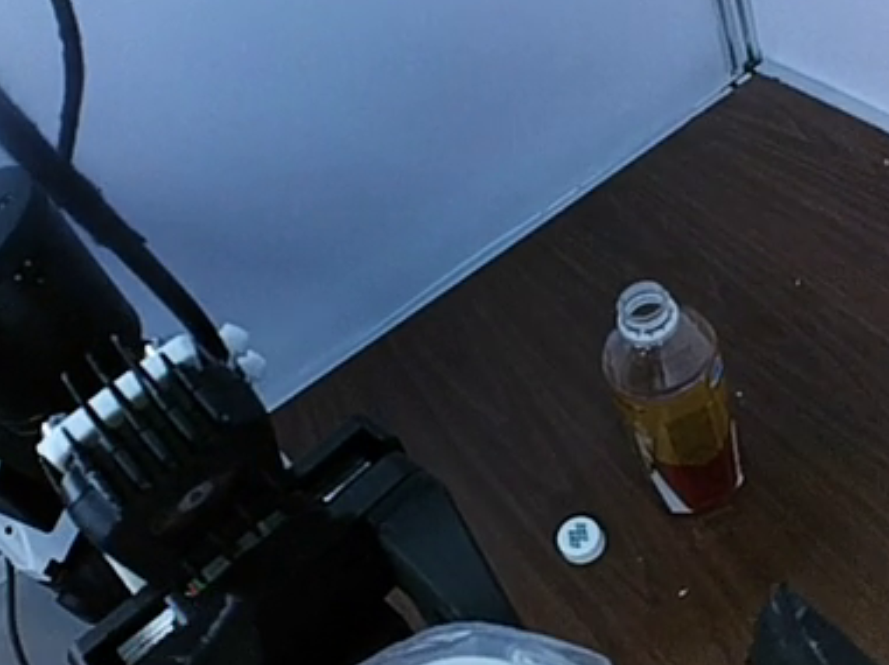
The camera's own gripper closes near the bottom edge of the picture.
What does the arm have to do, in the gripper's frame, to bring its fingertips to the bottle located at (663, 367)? right: 8.6 cm; down: 14.1 cm; forward: 27.4 cm
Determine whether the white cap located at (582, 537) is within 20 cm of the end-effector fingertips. no
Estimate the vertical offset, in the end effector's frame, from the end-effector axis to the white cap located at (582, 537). down: 30.0 cm
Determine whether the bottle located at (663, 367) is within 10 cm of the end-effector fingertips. no
